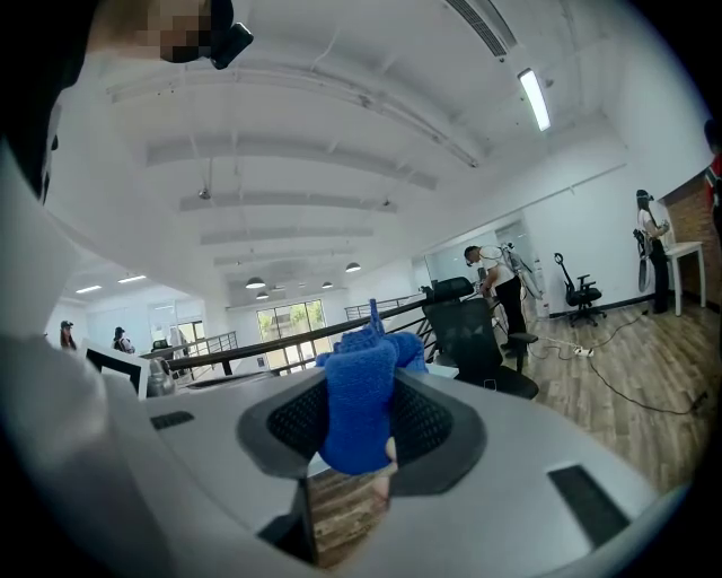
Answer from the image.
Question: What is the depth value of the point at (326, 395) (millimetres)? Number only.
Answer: 82

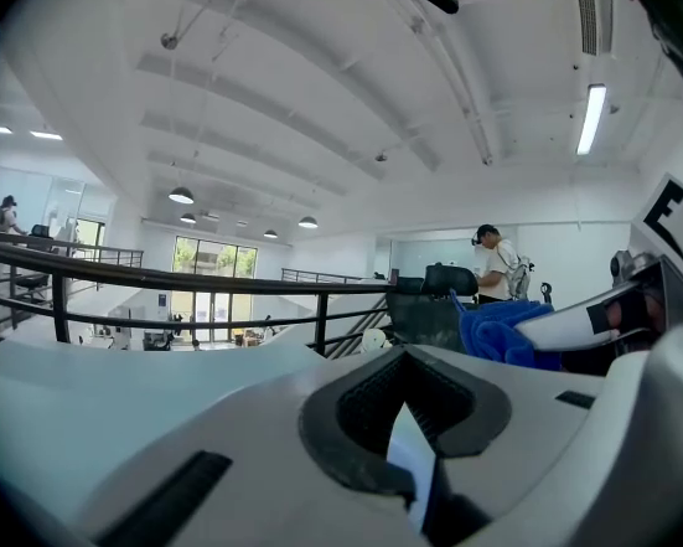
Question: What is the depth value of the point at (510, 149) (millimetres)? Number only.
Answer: 2153

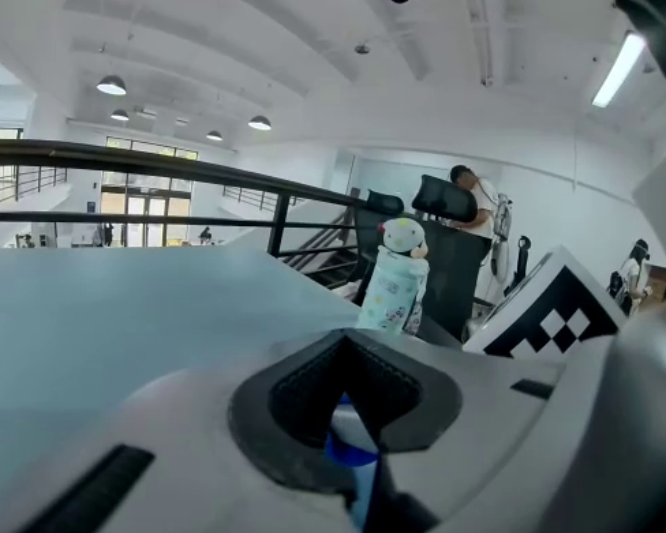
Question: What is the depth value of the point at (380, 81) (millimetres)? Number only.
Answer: 3194

